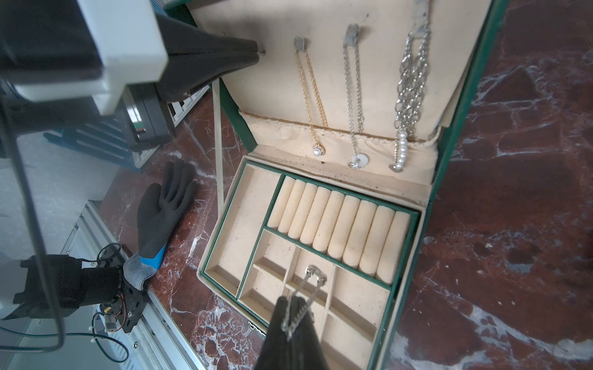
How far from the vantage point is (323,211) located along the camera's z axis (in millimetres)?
231

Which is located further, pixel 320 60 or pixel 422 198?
pixel 422 198

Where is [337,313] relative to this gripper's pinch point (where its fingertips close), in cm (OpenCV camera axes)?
(4.6, 6.5, 10.7)

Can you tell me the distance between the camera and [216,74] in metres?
0.156

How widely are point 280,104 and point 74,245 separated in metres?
0.727

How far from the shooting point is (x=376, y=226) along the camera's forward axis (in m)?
0.201

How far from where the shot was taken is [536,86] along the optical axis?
0.218 m

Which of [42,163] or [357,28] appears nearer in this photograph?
[357,28]

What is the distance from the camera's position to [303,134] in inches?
9.02

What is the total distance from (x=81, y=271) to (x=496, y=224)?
0.611m

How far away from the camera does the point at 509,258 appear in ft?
0.637

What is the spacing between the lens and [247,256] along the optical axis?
0.893 feet

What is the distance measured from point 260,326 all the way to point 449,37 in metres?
0.268

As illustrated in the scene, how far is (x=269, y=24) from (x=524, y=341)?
32.4 centimetres

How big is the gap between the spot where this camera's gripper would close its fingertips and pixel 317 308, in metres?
0.140

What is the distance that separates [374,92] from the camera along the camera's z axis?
159 mm

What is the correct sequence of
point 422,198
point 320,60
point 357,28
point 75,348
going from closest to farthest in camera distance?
1. point 357,28
2. point 320,60
3. point 422,198
4. point 75,348

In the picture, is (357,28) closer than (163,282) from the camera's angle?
Yes

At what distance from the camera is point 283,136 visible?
0.247 m

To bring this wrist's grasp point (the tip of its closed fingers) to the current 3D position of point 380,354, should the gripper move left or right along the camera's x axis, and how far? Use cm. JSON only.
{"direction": "right", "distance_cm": 7.5}

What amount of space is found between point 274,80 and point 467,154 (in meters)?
0.222

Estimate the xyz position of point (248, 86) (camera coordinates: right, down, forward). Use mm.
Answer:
(-45, -101, 224)

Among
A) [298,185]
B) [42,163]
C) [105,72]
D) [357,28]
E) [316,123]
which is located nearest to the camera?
[105,72]

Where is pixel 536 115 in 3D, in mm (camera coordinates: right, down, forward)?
(251, -68, 212)

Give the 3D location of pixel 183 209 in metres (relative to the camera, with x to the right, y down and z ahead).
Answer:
(-0.200, 0.040, 0.393)

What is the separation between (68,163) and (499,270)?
0.866 m

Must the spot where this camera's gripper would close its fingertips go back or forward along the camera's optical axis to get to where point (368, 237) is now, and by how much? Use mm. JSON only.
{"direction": "forward", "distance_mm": 107}
